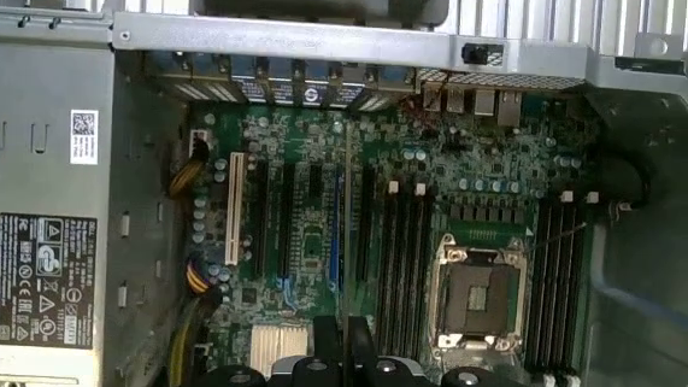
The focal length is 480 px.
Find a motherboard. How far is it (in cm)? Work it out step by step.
Position in the image: (410, 217)
Edge pixels: (189, 228), (585, 237)
Apparent size = sqrt((585 - 189)^2 + (237 - 228)^2) = 396 px
Actual size: about 31.3 cm
Distance from the camera = focal length * actual size / apparent size = 480 * 31.3 / 396 = 37.9 cm
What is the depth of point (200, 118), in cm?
36.8
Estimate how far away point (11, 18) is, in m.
0.218
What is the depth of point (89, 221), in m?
0.224
